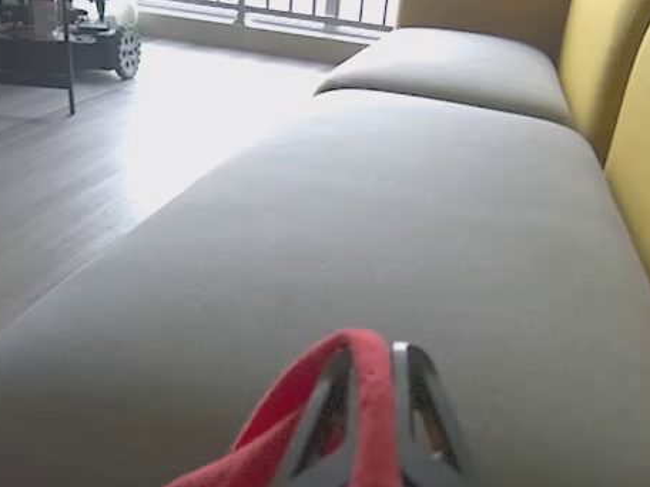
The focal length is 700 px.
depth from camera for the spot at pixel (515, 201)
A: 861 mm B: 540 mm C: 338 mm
A
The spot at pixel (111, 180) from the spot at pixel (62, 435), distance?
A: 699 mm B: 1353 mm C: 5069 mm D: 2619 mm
B
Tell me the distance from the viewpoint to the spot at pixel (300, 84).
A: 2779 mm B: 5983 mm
A
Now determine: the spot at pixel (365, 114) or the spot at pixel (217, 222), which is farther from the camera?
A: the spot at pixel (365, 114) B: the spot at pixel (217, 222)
A
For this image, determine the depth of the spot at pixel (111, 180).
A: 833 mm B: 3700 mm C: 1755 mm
C
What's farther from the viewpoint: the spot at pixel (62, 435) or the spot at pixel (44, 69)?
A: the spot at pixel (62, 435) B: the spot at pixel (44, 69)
B
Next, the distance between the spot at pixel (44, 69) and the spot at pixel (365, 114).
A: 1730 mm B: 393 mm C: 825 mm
A
